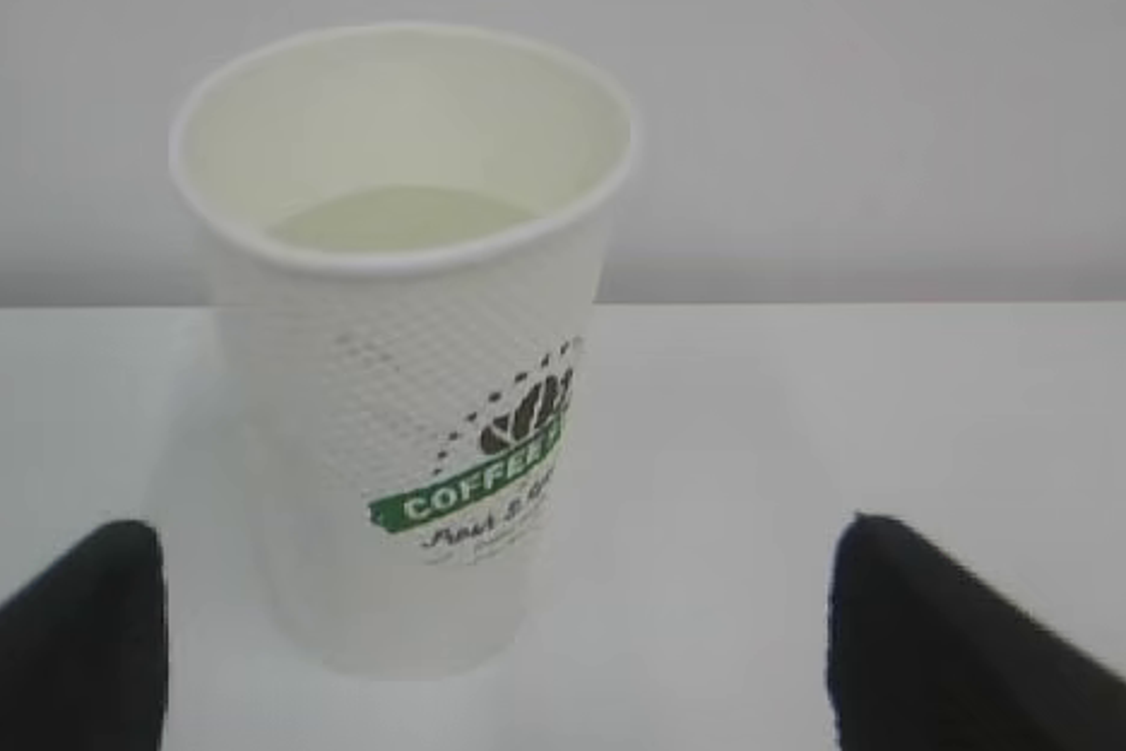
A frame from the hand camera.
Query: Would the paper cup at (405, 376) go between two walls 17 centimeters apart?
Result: yes
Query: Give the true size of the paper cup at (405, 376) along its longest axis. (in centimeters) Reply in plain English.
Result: I'd guess 13.2 centimeters.
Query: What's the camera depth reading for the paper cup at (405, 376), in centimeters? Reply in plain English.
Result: Roughly 18.8 centimeters from the viewpoint.
